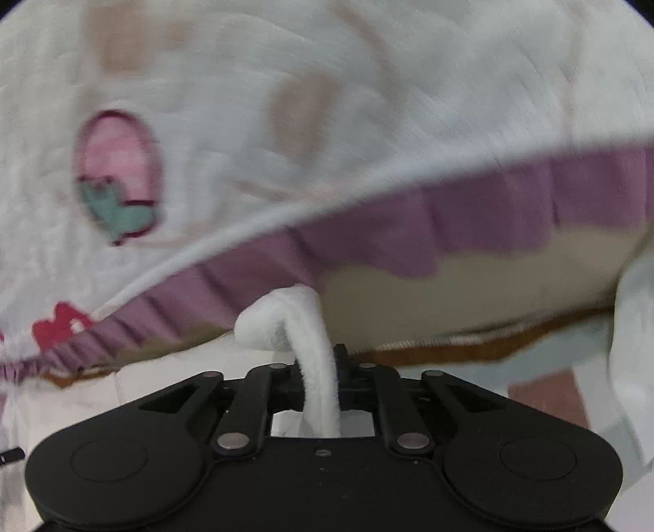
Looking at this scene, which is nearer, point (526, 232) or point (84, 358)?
point (526, 232)

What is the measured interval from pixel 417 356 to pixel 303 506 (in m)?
0.209

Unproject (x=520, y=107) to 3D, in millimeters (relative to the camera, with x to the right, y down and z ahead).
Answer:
(76, -68, 87)

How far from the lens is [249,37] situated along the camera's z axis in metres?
0.083

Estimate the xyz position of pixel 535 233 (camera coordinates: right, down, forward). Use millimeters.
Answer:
(103, -25, 123)

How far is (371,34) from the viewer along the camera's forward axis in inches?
3.18

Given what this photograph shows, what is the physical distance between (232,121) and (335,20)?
0.187 ft

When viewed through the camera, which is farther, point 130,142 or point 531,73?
point 130,142

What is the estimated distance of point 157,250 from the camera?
0.512 feet

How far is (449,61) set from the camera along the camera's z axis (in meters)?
0.083

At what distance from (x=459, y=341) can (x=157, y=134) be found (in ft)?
0.818

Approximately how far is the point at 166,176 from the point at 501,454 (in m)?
0.160

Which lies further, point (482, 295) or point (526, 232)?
point (482, 295)

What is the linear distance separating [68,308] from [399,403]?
282 millimetres

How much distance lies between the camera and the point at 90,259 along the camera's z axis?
163mm

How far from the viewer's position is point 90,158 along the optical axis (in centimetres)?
11.5

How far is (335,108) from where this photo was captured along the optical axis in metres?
0.102

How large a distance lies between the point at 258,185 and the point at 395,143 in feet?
0.198

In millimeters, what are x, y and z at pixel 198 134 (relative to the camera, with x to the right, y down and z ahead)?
(-53, -63, 111)

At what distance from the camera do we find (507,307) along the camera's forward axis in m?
0.212

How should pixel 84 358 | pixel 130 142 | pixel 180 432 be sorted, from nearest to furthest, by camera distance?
1. pixel 180 432
2. pixel 130 142
3. pixel 84 358

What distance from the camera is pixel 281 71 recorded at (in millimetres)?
93

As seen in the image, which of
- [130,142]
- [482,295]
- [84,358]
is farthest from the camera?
[84,358]
